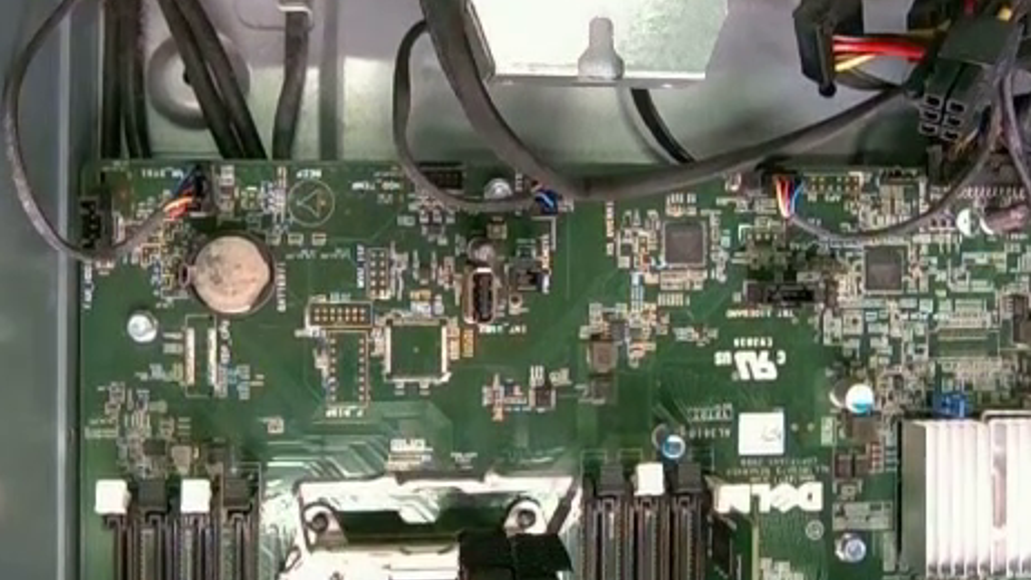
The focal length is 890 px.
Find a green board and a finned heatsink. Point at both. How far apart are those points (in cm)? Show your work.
Green board: at (695, 324), depth ~ 24.5 cm
Finned heatsink: at (987, 485), depth ~ 24.1 cm
Gap in the image plane ~ 9.1 cm
Depth gap = 24.5 - 24.1 = 0.4 cm
Total distance = sqrt(gap in the image plane**2 + depth gap**2) = sqrt(9.1**2 + 0.4**2) = 9.1 cm
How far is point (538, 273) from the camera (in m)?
0.238
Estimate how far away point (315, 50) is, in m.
0.252
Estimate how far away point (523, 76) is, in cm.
16.1
